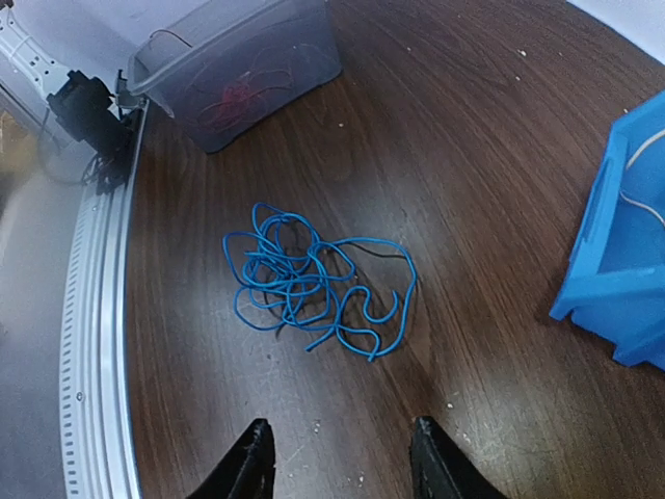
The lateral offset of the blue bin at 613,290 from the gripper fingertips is 0.126 m right.
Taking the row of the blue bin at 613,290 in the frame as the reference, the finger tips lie below it.
